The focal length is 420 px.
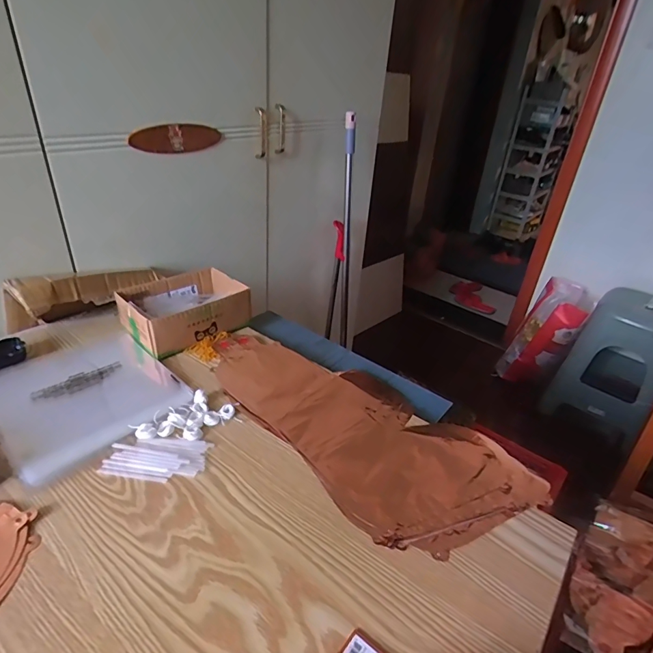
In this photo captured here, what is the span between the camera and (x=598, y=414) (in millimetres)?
1884

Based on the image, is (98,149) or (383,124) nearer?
(98,149)

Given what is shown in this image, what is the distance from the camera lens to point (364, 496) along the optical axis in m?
0.468

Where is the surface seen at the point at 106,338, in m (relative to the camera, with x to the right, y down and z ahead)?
(-0.378, 0.021, 0.728)

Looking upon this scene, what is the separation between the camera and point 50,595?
1.199 ft

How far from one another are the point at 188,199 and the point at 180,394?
0.478 m

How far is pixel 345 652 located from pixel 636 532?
2.514 feet

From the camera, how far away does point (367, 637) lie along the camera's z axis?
0.354 meters

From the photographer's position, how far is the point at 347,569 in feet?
1.325

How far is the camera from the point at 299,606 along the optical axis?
1.218ft

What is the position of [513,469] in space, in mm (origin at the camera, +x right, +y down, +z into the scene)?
(230, 176, 521)

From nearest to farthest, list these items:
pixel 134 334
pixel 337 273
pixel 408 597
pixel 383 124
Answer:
pixel 408 597, pixel 134 334, pixel 337 273, pixel 383 124

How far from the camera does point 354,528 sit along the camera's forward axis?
439mm

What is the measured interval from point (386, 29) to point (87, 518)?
132.8 centimetres

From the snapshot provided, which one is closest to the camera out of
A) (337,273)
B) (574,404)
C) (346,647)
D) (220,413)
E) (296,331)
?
(346,647)

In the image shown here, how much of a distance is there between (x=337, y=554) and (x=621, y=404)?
6.160 feet

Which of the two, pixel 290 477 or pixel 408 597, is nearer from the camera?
pixel 408 597

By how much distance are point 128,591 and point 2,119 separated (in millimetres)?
644

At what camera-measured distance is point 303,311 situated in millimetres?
1403

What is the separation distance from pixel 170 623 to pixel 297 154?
105.0 cm

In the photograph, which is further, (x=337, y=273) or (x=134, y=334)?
(x=337, y=273)

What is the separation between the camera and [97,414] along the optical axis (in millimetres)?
548

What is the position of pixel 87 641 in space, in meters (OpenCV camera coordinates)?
(-0.191, 0.252, 0.339)
